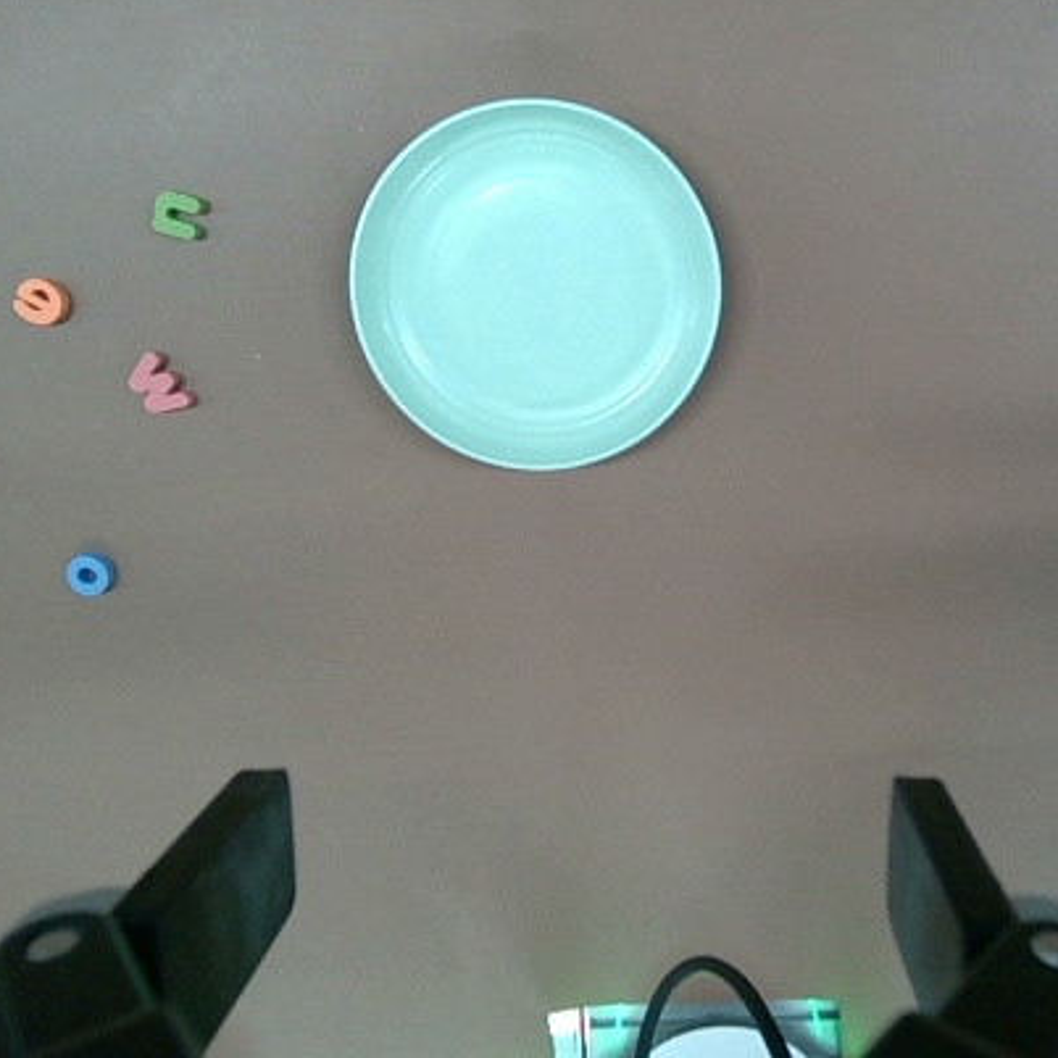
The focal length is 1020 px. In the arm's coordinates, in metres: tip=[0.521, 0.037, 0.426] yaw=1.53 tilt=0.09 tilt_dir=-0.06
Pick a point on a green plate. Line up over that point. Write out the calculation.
Green plate: at (535, 285)
Spot straight below the gripper: (640, 384)
Error right in the picture ≈ -0.057 m
Error up in the picture ≈ 0.056 m
Picture right, in the arm's axes = (cos(yaw), sin(yaw)) = (cos(1.53), sin(1.53)) = (0.041, 0.999)
Picture up, in the arm's axes = (-sin(yaw), cos(yaw)) = (-0.999, 0.041)
Move = error right × picture right + error up × picture up = -0.057 × (0.041, 0.999) + 0.056 × (-0.999, 0.041) = (-0.058, -0.055) m
New position = tip + move = (0.521, 0.037) + (-0.058, -0.055) = (0.463, -0.018) m
Length of the move = √((-0.058)² + (-0.055)²) = 0.080 m
Already lined up (within 0.02 m)? 0.080 ≥ 0.02, so no
